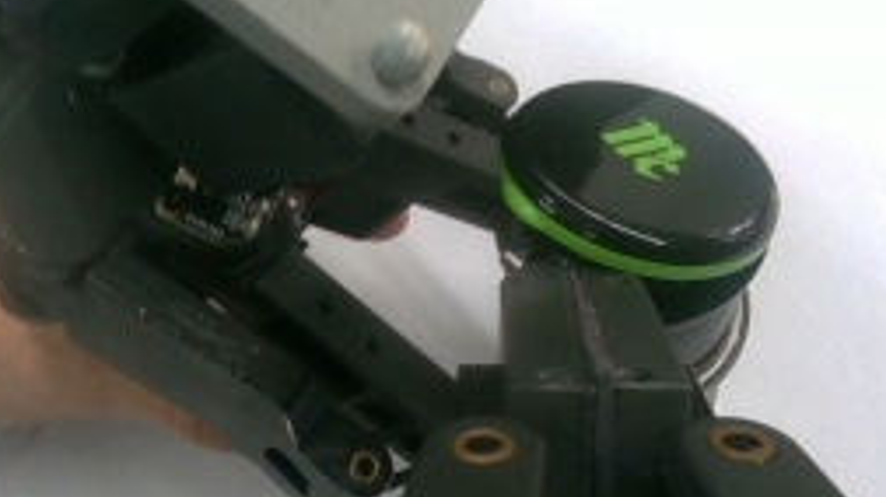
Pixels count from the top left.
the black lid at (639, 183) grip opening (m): 0.041
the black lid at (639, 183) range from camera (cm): 10.7
